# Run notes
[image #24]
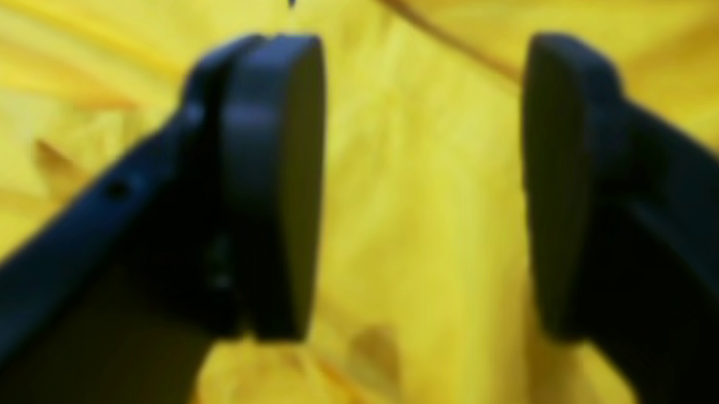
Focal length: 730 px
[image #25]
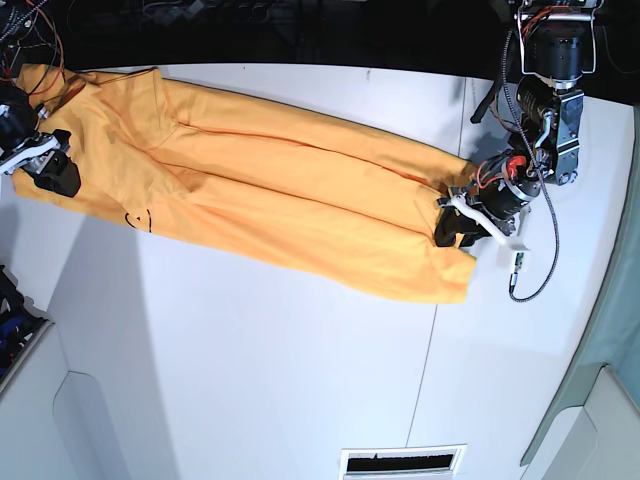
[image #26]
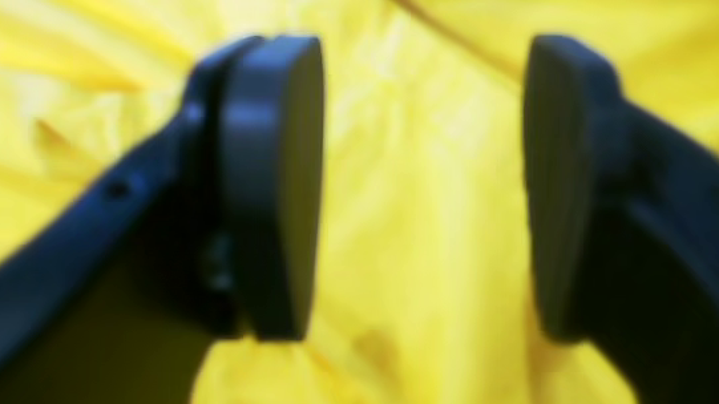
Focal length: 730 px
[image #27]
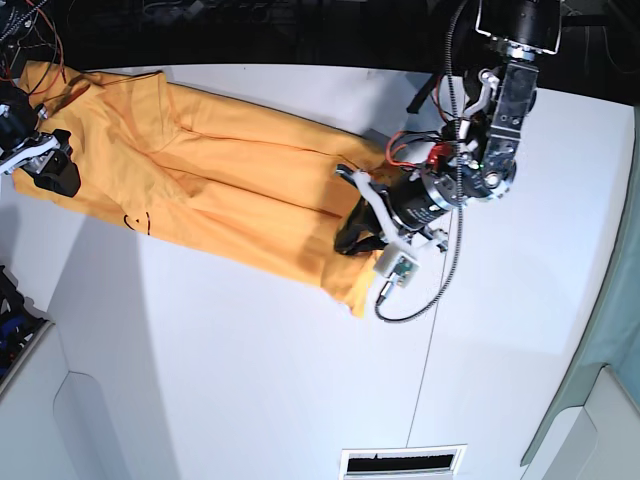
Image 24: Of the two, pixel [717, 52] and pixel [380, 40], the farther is pixel [380, 40].
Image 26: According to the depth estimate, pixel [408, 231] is 17 cm from the camera.
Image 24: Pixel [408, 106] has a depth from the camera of 18 cm.
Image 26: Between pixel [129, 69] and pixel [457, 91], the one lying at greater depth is pixel [129, 69].
